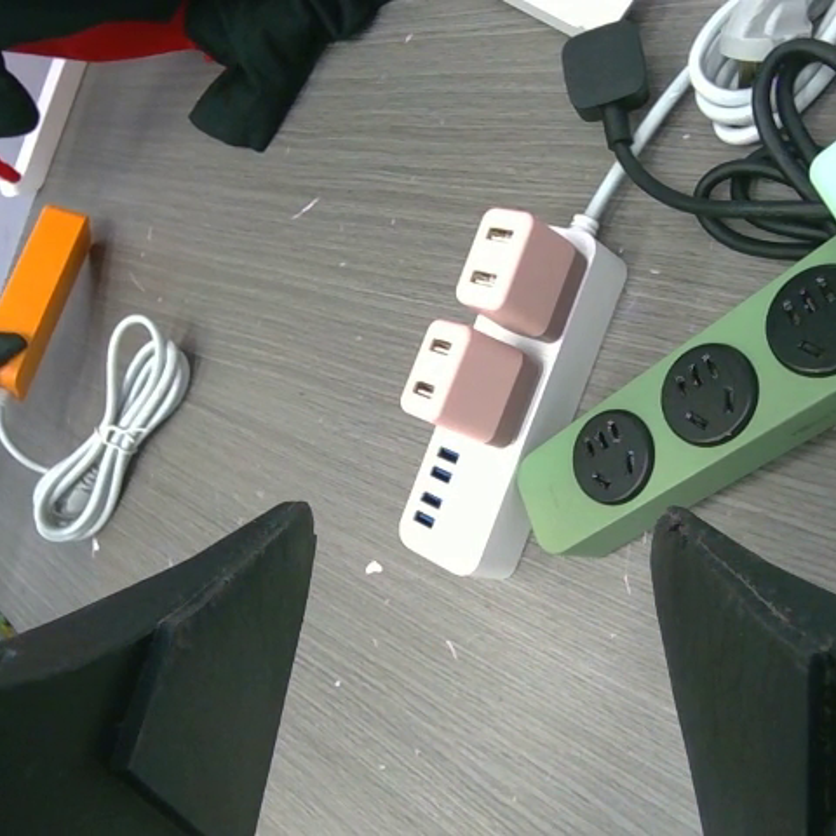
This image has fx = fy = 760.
Measured against the green power strip near (622, 469) and the white power strip near (462, 526), the gripper tips sit closer to the green power strip.
